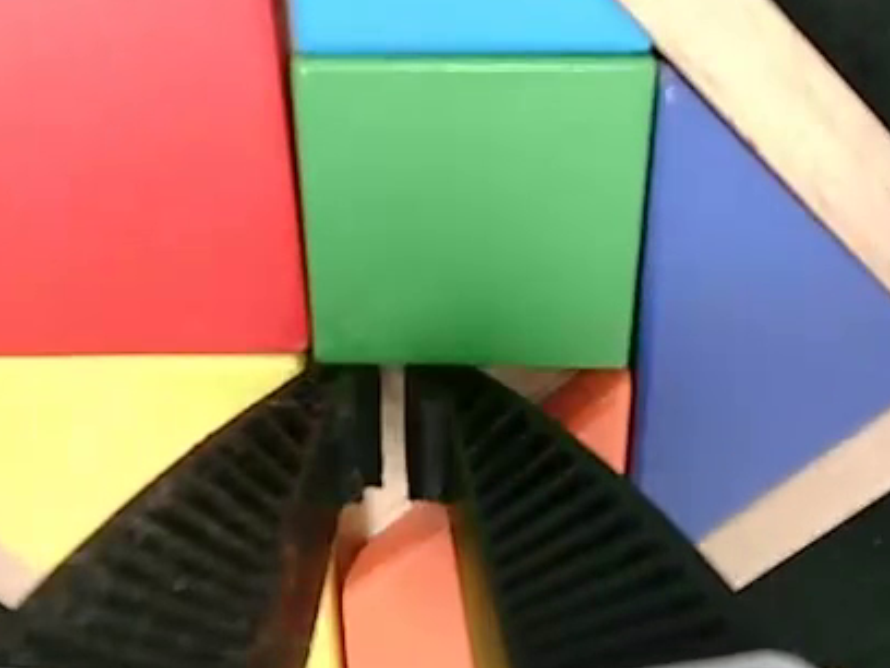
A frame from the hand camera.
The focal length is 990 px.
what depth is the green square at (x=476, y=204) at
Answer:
118 millimetres
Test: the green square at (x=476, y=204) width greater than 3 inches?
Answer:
nope
